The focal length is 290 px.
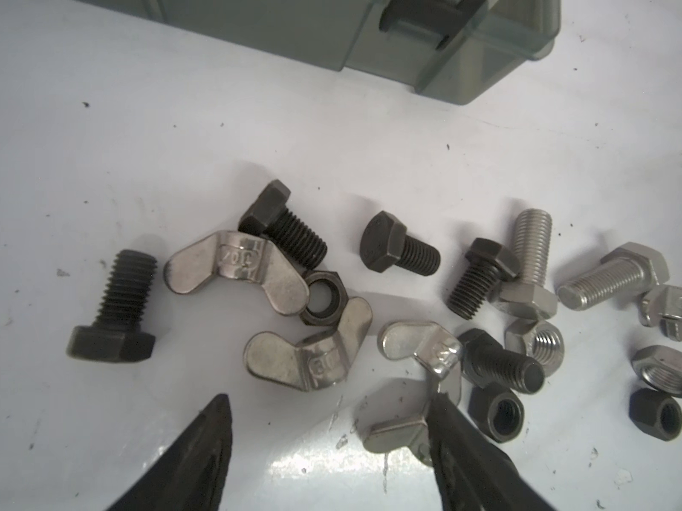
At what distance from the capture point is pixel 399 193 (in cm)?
14.0

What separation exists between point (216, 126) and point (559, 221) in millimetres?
186

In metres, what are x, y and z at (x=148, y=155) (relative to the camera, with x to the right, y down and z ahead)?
(-0.076, -0.037, 0.110)

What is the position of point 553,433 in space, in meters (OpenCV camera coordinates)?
(0.111, 0.087, 0.156)

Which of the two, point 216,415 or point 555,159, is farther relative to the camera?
point 555,159

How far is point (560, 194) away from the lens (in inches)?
6.66

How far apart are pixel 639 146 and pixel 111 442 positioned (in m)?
0.317

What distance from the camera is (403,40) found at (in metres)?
0.108

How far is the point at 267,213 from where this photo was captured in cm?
10.1

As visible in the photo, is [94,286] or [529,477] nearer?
[94,286]

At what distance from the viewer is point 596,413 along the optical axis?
16.5cm

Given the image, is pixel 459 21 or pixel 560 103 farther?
pixel 560 103

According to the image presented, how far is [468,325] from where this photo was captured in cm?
14.5

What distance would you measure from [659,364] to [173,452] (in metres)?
0.231

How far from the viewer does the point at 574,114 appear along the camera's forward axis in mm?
177

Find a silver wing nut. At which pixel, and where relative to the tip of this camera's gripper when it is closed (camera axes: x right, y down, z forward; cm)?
(404,424), offset (3.0, 1.5, 2.4)

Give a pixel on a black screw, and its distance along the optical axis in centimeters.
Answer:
(117, 305), 9.2 centimeters

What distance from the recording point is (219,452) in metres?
0.085

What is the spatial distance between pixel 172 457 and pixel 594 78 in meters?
0.276
